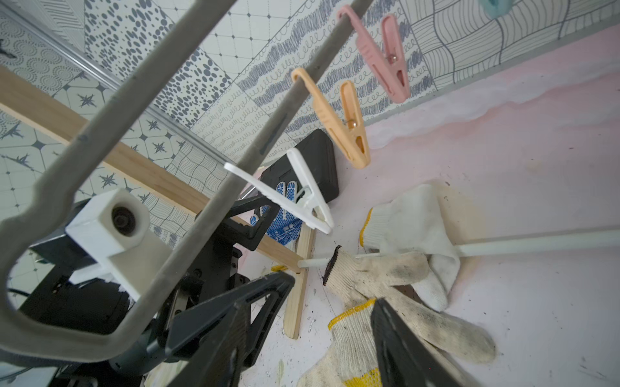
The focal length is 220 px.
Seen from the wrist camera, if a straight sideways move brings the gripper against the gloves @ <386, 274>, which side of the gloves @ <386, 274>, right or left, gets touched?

left

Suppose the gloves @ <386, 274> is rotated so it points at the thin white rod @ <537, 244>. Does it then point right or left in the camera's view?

right

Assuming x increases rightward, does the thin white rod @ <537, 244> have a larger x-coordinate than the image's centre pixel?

yes

